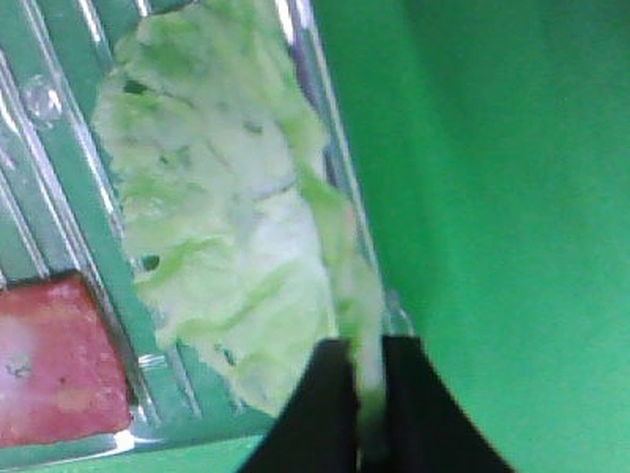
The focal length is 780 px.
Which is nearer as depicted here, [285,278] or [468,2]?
[468,2]

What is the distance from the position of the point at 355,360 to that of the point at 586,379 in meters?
0.096

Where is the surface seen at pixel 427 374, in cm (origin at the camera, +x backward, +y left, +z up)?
(-10.4, -1.5, -1.8)

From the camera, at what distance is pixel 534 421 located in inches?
7.51

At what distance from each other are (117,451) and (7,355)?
0.038m

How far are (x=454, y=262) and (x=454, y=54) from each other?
4.7cm

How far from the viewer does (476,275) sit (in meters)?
0.173

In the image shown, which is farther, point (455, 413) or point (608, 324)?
point (608, 324)

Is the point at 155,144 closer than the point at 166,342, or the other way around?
the point at 155,144

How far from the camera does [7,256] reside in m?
0.183

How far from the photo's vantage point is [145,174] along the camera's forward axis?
0.169 meters

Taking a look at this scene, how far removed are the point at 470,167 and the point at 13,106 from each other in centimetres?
9.6

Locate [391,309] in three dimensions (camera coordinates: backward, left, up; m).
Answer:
(-0.180, -0.018, -0.017)

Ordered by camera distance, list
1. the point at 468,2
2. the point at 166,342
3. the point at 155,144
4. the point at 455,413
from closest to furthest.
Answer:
the point at 455,413 → the point at 468,2 → the point at 155,144 → the point at 166,342

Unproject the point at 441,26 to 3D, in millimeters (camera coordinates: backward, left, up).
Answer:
(-148, -25, 41)

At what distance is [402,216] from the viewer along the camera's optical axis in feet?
0.552

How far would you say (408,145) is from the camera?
160 millimetres

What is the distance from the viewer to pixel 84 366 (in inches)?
7.50

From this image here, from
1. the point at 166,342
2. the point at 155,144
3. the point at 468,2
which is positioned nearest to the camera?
the point at 468,2

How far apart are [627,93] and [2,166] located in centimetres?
13.1

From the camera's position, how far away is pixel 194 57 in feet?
0.509

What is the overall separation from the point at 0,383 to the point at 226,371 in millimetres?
55

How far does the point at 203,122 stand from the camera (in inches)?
6.37
